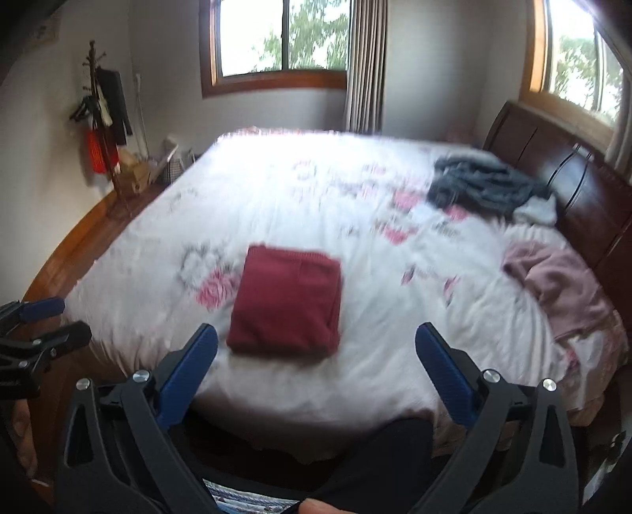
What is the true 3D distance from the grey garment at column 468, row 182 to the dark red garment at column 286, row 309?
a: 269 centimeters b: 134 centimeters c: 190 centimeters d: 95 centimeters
d
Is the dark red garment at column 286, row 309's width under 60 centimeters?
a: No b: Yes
b
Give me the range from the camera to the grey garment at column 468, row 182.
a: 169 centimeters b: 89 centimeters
b
